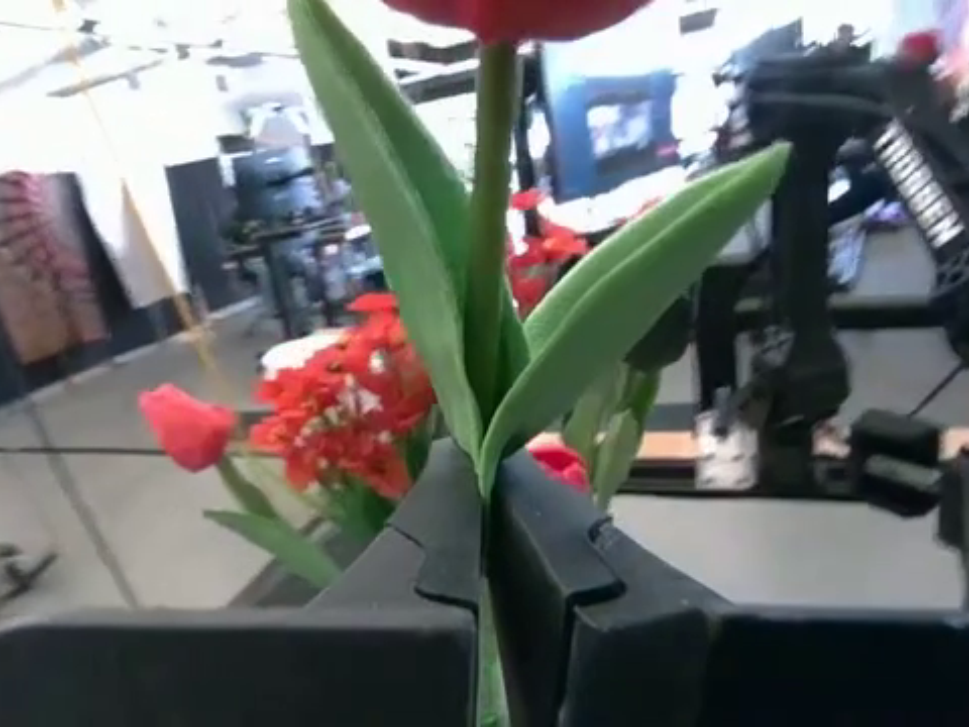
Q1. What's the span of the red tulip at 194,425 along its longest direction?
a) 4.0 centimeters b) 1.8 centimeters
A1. a

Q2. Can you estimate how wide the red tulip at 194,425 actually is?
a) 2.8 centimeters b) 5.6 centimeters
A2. a

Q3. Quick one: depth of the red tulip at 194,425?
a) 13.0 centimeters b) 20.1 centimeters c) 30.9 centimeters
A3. c

